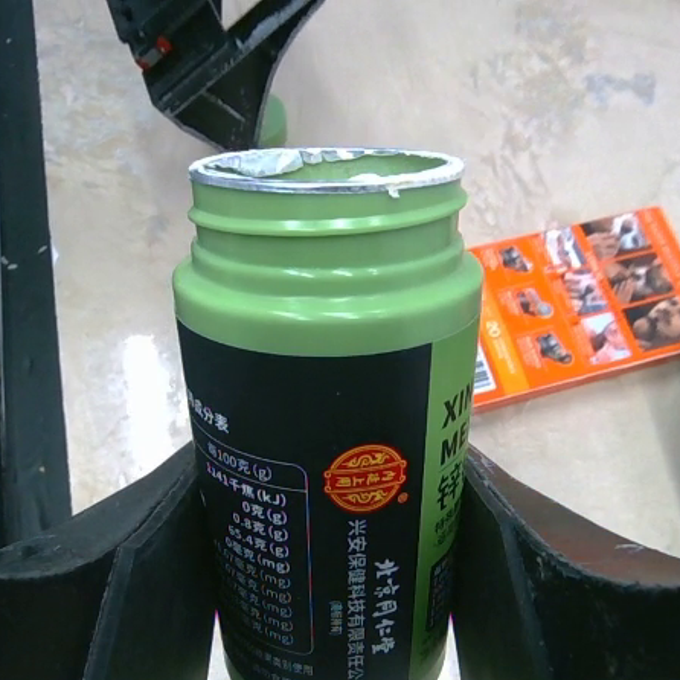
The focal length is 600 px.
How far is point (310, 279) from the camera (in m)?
0.076
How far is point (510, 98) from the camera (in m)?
0.455
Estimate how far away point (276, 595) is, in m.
0.098
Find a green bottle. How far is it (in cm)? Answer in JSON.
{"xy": [330, 281], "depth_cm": 7.6}
